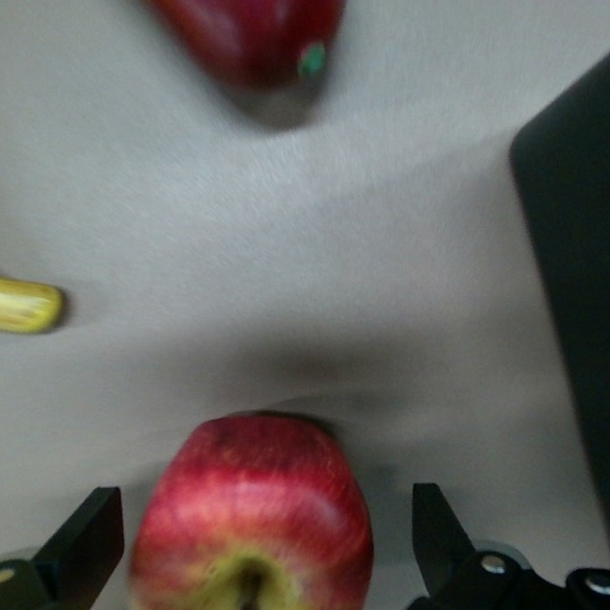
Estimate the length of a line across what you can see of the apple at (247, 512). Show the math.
Actual size ≈ 5.8 cm
Edge pixels: (145, 512), (367, 512)
Size in pixels = 367 - 145 = 222 px
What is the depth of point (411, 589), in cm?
18.4
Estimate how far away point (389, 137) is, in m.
0.17
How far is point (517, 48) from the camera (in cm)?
16.3
